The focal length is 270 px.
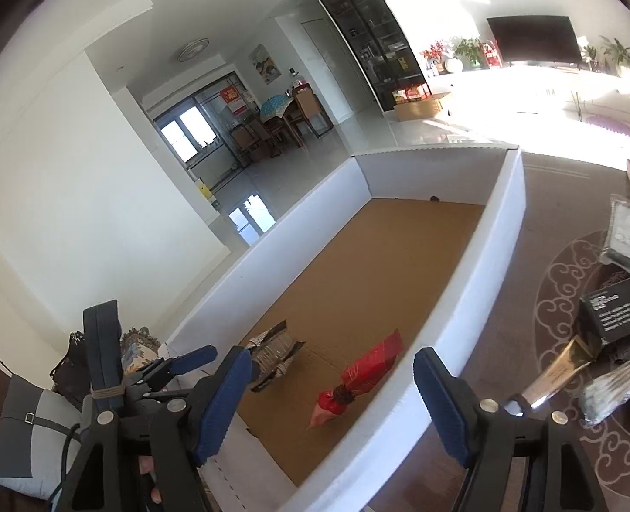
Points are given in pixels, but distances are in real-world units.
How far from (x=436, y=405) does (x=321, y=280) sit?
358mm

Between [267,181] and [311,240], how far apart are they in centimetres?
305.5

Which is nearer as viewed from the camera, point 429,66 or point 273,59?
point 429,66

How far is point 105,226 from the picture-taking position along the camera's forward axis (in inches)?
55.87

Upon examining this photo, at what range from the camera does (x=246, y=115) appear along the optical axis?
15.197ft

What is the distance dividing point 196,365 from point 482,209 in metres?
0.456

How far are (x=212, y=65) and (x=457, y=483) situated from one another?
586.9cm

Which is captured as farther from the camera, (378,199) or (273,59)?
(273,59)

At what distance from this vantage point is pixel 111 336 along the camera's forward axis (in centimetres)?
13.8

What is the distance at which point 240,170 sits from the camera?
4904mm

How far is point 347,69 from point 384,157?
4584mm

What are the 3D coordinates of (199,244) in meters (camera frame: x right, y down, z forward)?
(-0.873, -0.103, 1.909)

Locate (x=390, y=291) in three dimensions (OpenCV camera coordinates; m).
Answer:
(0.101, 0.047, 0.345)

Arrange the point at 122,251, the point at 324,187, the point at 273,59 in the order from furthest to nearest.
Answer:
the point at 273,59 > the point at 122,251 > the point at 324,187

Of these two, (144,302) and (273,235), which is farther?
(144,302)

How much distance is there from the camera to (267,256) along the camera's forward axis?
42.5cm

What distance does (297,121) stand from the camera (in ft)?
12.846

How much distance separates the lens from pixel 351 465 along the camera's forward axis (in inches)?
4.58

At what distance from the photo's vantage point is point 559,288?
20.5 cm

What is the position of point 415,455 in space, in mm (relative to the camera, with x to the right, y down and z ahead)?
(87, 175, 177)

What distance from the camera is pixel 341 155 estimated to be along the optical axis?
8.814 feet

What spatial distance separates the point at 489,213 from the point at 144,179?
1952 millimetres

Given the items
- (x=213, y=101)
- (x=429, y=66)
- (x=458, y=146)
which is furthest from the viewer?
(x=213, y=101)
